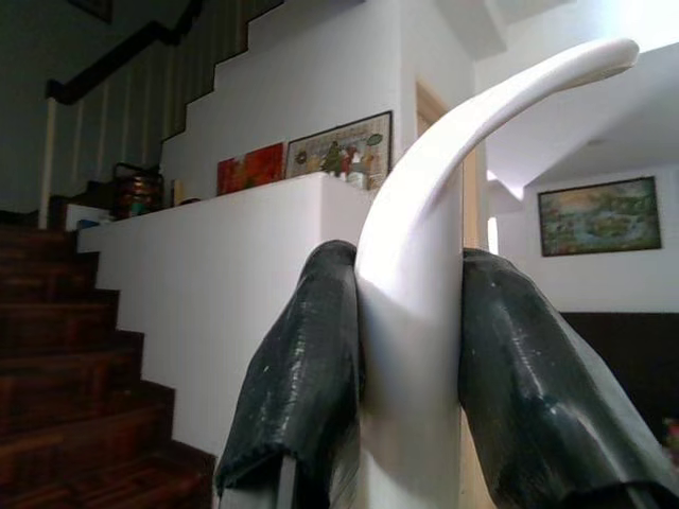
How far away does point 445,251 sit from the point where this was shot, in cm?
7.5
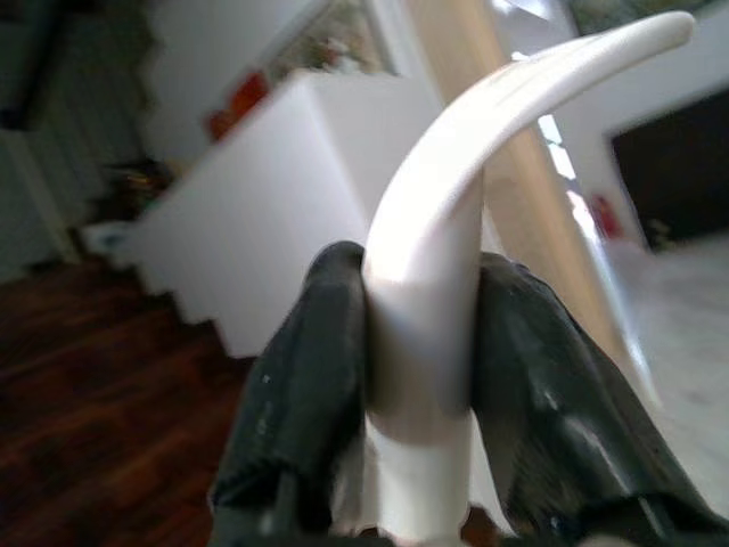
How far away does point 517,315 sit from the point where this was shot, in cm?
6.6
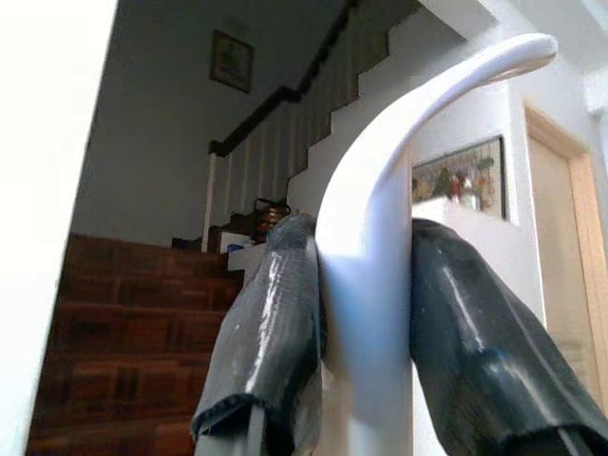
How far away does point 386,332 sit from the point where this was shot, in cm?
7.7
